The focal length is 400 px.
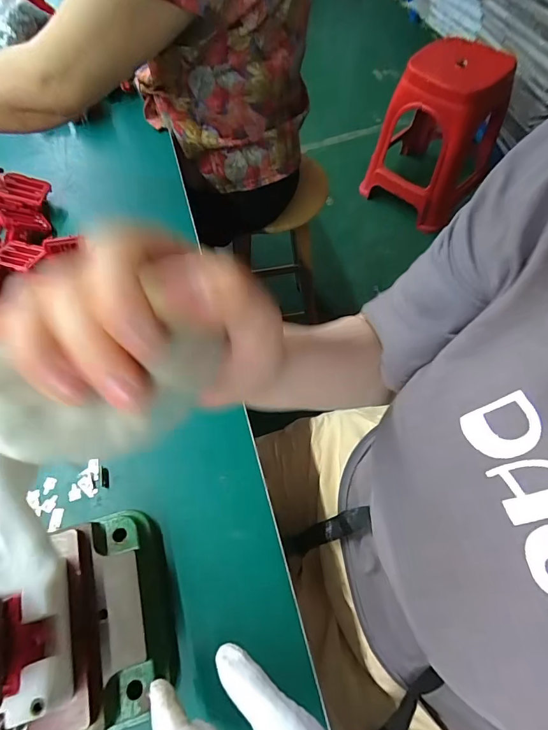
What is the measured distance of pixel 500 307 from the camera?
214 mm

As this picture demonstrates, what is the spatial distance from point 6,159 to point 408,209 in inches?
58.86

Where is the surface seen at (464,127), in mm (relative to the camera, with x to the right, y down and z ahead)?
(665, -830, 1383)

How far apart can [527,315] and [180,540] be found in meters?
0.342

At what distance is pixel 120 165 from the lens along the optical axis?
0.736 m

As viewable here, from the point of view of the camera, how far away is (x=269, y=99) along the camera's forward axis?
66.3 cm

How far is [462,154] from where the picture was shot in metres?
1.471

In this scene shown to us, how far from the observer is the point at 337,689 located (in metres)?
0.424

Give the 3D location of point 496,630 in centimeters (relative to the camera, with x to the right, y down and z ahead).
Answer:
(11.6, 13.9, 20.6)

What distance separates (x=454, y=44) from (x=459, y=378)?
1663 millimetres

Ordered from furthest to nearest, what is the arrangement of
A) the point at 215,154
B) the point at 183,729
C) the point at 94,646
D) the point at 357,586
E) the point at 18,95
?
the point at 215,154 → the point at 18,95 → the point at 357,586 → the point at 94,646 → the point at 183,729

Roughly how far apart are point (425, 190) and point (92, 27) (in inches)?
54.24

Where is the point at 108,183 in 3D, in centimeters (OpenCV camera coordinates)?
(-31.4, -34.4, 75.2)

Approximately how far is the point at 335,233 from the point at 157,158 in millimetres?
1076

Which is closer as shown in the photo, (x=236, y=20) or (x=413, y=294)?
(x=413, y=294)

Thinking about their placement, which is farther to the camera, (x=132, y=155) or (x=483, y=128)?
(x=483, y=128)

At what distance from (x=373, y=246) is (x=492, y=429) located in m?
1.552

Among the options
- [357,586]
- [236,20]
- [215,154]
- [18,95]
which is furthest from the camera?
[215,154]

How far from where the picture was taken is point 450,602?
9.01 inches

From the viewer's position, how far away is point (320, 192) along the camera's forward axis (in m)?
0.915

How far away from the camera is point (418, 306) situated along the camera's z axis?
0.280 metres

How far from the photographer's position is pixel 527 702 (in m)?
0.192

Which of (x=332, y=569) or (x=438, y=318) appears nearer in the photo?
(x=438, y=318)
